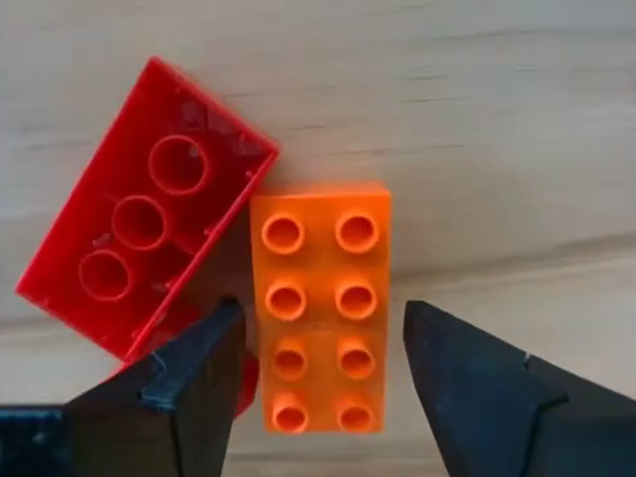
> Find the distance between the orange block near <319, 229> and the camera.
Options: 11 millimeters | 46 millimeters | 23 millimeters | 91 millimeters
91 millimeters
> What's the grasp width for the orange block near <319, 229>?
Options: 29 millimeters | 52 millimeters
29 millimeters
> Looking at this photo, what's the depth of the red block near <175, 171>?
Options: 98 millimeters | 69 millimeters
98 millimeters
